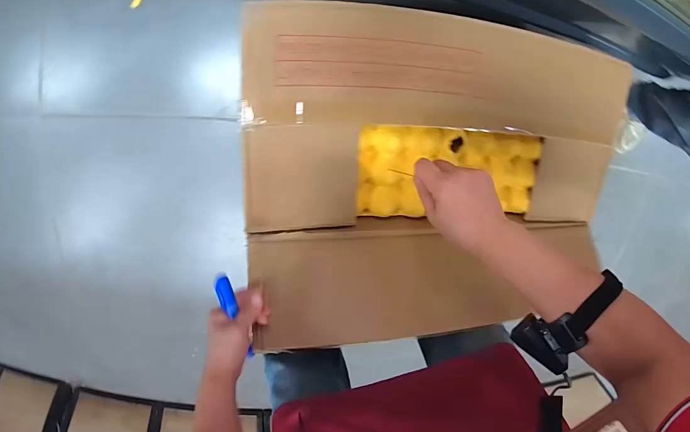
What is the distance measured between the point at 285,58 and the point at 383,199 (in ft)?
0.824

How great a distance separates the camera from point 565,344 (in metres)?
0.303

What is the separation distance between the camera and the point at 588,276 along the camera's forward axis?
310mm

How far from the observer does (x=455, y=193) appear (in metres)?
0.371

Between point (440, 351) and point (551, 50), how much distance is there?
1.592ft

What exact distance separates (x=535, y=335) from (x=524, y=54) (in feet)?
1.180

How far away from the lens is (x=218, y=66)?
2.532ft

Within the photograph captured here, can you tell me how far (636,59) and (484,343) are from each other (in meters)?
0.643

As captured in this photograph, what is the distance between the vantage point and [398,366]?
138.9cm

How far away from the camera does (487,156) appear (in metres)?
0.595

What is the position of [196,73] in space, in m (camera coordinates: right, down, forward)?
(-0.337, -0.309, 0.775)

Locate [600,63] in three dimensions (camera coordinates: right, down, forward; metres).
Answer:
(0.374, -0.229, 0.454)

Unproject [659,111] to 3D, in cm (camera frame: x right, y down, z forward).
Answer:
(66.5, -22.5, 60.6)

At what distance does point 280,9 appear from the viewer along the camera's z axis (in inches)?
16.39

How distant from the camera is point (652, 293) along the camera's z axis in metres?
1.404

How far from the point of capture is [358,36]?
17.31 inches

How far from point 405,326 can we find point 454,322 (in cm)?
6.8
